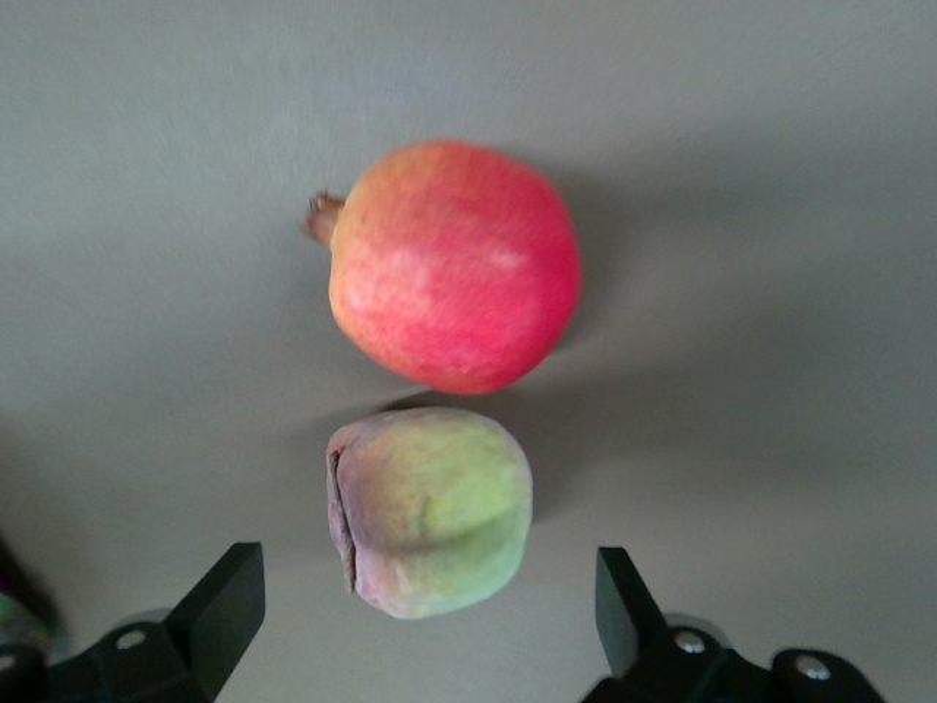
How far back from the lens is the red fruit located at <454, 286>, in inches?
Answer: 5.8
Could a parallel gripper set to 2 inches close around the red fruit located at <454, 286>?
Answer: no
